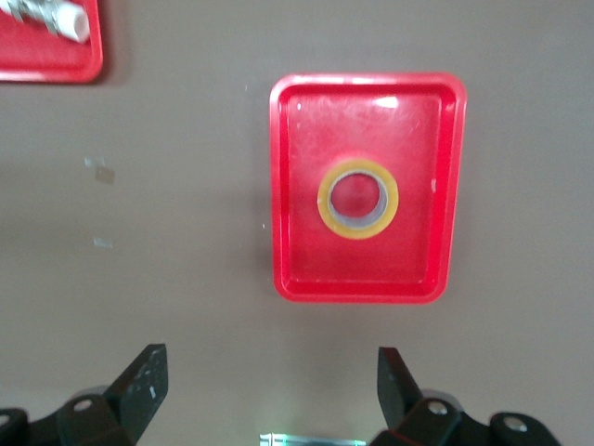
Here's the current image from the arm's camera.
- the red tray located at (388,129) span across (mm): 260
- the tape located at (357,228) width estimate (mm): 110
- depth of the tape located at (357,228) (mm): 505
